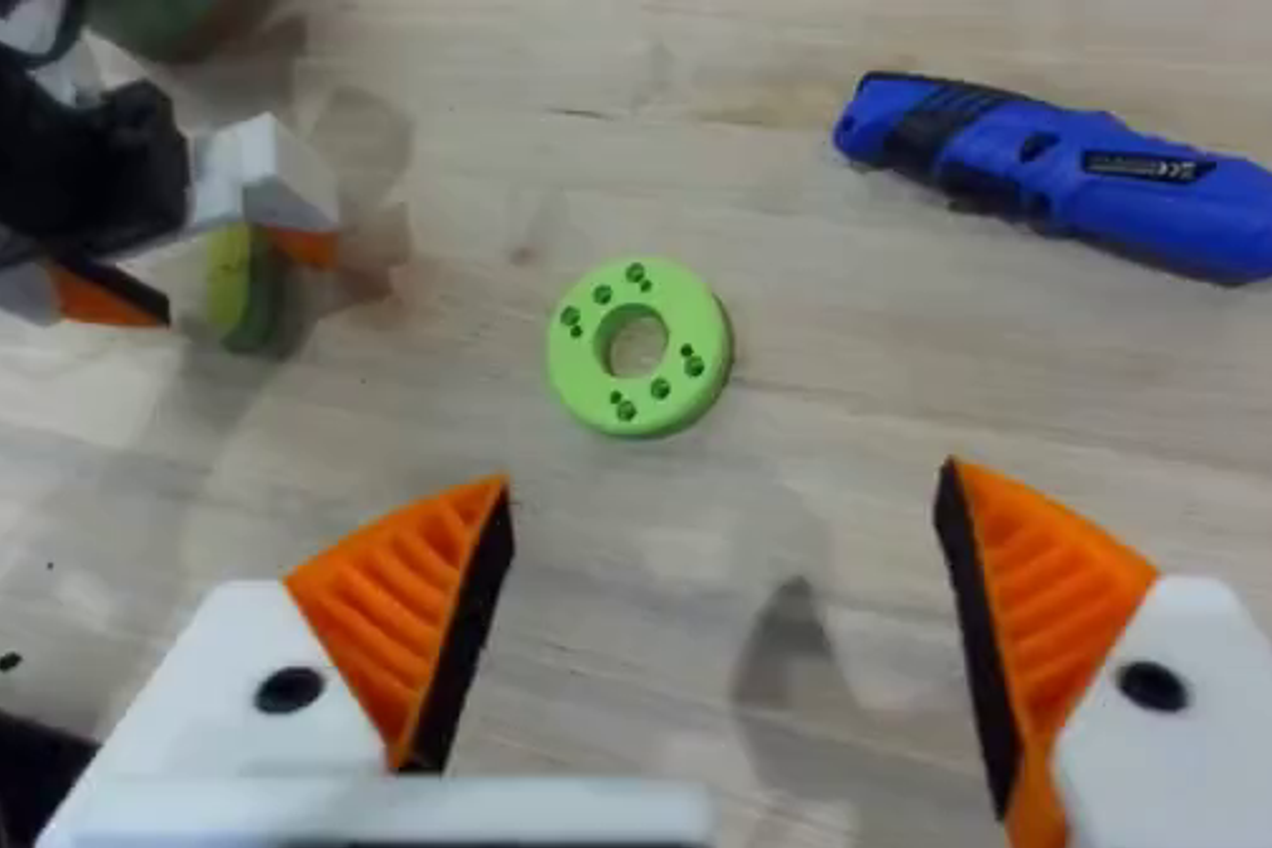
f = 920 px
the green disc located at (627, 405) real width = 0.09 m
